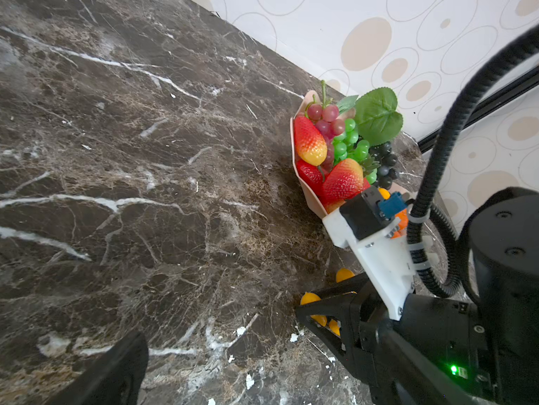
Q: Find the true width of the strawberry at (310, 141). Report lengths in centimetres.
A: Around 3.4 centimetres.
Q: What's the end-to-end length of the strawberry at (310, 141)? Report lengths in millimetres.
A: Around 56 millimetres.
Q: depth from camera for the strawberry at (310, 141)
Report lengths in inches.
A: Around 10.7 inches.
